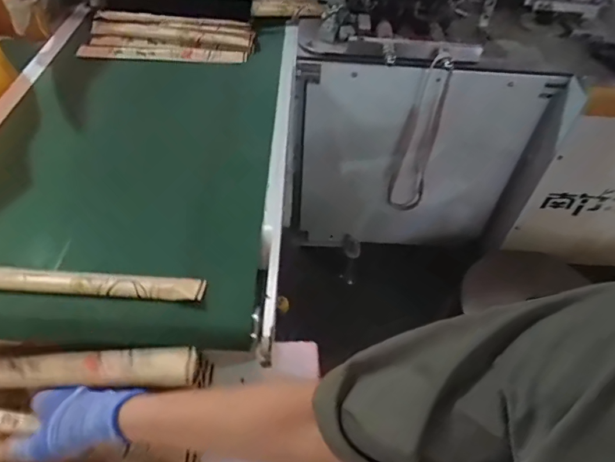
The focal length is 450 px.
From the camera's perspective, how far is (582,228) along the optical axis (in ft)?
3.403

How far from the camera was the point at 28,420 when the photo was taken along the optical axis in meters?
0.443

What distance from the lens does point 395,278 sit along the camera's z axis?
3.869 ft

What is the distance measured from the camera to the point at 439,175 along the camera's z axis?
101.3 centimetres

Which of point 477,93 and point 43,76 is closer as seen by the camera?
point 43,76

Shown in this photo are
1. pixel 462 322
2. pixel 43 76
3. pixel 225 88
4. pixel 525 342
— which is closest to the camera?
pixel 525 342

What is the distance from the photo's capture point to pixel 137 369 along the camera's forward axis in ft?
1.445

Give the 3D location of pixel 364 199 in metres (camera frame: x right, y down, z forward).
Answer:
(0.136, -0.075, 1.066)

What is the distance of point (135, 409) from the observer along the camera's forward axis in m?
0.401

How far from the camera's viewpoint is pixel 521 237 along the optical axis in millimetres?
1057

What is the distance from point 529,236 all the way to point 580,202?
13.2cm

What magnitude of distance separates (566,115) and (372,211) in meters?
0.454

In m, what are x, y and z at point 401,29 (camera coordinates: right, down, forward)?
(0.202, -0.432, 0.958)

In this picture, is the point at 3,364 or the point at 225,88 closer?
the point at 3,364

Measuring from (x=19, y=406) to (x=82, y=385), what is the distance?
0.086 m

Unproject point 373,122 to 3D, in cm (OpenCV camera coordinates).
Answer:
(13.4, -22.0, 91.0)

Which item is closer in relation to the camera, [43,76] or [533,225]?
[43,76]

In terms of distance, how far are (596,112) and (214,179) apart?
0.719 meters

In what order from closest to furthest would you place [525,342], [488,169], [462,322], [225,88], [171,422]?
[525,342], [462,322], [171,422], [225,88], [488,169]

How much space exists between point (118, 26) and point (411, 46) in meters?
0.530

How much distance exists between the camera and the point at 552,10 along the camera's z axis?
0.987m

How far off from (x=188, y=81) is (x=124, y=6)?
0.363 meters

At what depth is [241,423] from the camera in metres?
0.370
